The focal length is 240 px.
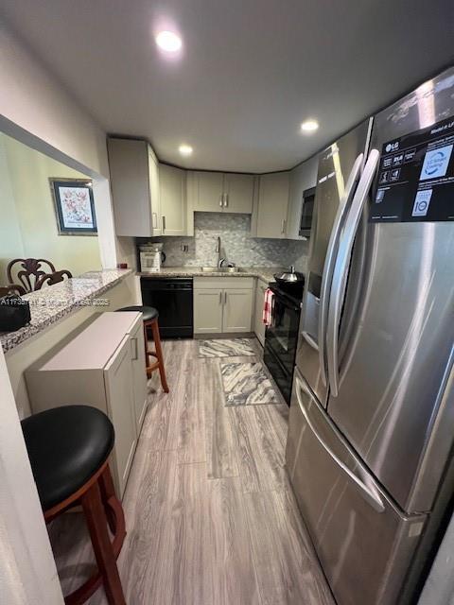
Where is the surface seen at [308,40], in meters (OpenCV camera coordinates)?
(0.35, -1.11, 1.02)

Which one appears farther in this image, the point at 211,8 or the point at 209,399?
the point at 209,399

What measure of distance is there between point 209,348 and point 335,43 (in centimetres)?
280

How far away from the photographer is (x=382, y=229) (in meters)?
0.75

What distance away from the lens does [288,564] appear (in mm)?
1106

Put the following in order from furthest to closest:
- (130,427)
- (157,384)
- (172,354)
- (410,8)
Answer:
1. (172,354)
2. (157,384)
3. (130,427)
4. (410,8)

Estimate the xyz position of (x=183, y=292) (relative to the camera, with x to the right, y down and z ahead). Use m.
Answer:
(-0.56, -0.13, 3.13)

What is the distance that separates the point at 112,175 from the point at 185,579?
284 cm

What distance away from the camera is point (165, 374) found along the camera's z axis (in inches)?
99.7

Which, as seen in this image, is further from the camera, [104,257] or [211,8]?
[104,257]

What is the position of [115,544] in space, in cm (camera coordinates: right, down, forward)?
(-47, 102, 101)

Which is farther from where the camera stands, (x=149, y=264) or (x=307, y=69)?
(x=149, y=264)

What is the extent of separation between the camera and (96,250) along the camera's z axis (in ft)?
10.6

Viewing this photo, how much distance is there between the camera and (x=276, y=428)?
1.89m

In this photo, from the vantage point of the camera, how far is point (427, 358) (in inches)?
24.1

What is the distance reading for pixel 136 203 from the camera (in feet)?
7.77

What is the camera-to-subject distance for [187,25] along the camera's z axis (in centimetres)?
97

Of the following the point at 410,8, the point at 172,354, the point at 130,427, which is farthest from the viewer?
the point at 172,354

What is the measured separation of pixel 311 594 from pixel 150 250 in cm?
309

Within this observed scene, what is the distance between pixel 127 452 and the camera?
1.41m

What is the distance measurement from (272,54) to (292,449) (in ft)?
6.68

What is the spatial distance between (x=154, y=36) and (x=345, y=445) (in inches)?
72.7

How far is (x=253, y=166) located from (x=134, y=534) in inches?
134
